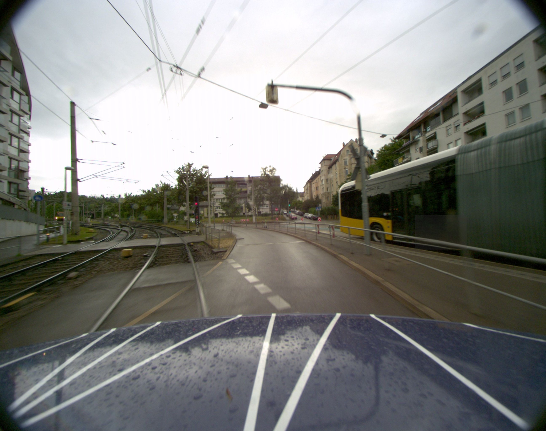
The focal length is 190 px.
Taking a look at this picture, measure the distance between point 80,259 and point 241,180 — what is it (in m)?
63.8

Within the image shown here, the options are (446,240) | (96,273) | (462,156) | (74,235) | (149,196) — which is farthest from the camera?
(149,196)

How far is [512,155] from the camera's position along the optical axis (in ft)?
14.2

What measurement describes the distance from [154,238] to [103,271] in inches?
444

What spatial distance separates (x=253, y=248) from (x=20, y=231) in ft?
64.7

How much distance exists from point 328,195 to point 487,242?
208 feet

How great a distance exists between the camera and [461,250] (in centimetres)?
541

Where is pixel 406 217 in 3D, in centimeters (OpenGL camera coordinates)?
(490, 2, -712)

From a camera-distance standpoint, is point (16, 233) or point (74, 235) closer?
point (16, 233)

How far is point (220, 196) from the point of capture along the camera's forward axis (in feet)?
236

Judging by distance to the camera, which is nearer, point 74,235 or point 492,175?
point 492,175

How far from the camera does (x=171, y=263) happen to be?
321 inches

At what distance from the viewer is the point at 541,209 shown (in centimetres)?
393

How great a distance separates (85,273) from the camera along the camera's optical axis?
22.4ft

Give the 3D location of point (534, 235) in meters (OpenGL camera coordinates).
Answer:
(5.49, -0.37, -4.04)

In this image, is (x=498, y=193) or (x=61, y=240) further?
(x=61, y=240)

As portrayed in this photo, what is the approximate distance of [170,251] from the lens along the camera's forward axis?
11046 mm

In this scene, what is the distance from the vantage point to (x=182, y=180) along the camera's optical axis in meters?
29.4

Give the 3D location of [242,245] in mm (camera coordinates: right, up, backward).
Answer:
(-1821, -1626, -11172)

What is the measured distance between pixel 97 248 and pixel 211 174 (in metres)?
21.0

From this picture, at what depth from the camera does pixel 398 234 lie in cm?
787

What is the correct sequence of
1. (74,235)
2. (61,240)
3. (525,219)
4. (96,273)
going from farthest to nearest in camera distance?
(74,235) > (61,240) > (96,273) > (525,219)

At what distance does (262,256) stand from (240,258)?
0.91m
